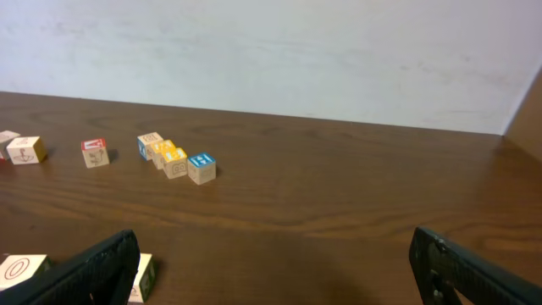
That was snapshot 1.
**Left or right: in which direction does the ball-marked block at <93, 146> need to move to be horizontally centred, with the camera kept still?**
right

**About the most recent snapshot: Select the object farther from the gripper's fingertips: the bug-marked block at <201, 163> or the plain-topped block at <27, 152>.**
plain-topped block

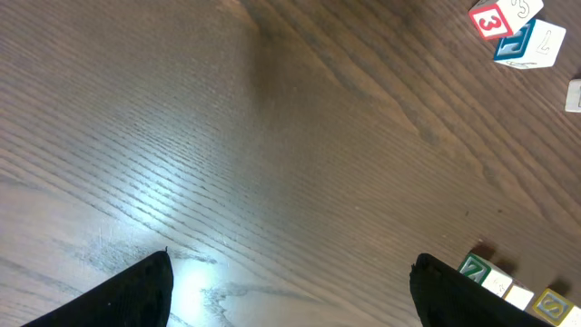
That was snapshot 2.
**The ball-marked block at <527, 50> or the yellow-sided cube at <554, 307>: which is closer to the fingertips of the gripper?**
ball-marked block

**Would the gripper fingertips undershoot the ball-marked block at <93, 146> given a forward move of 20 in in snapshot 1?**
No.

